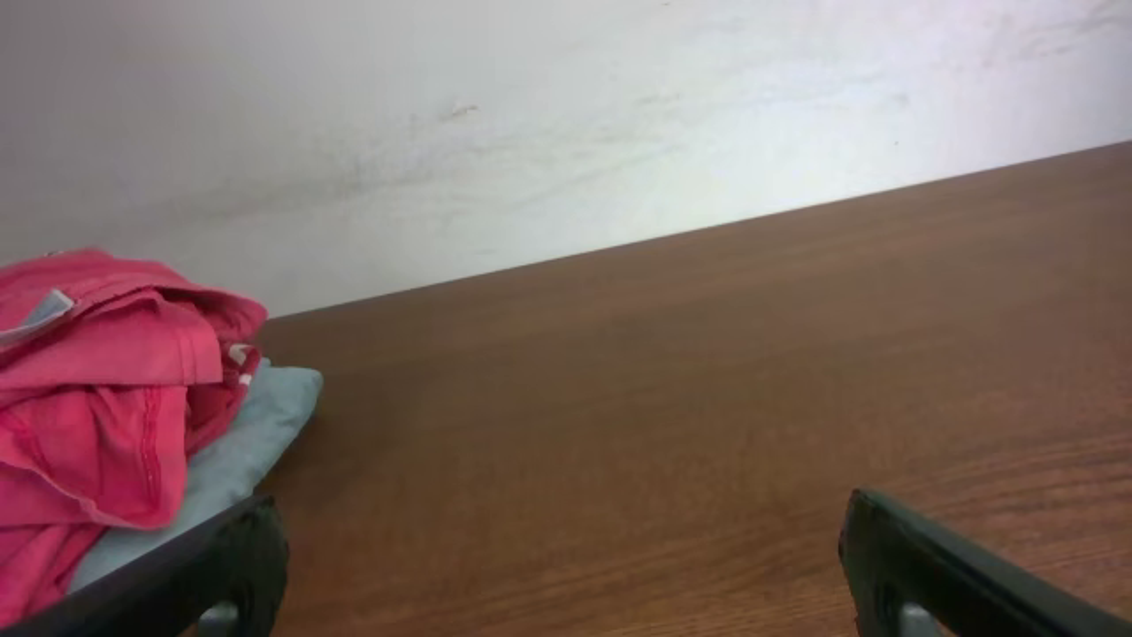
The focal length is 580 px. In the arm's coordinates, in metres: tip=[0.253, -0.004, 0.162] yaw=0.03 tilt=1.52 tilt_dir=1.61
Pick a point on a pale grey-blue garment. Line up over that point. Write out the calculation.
Pale grey-blue garment: at (230, 466)
Where the gripper would land: below the image
Gap right in the image: about -0.238 m
Gap up in the image: about 0.199 m
Image right, in the arm's axes = (cos(yaw), sin(yaw)) = (cos(0.03), sin(0.03)) = (1.000, 0.030)
Image up, in the arm's axes = (-sin(yaw), cos(yaw)) = (-0.030, 1.000)
Move = gap right * image right + gap up * image up = -0.238 * (1.000, 0.030) + 0.199 * (-0.030, 1.000) = (-0.244, 0.192) m
Goal = tip + move = (0.253, -0.004) + (-0.244, 0.192) = (0.009, 0.188) m
Distance to move = sqrt((-0.244)^2 + 0.192^2) = 0.310 m
Already lined up (within 0.02 m)? 0.310 >= 0.02, so no
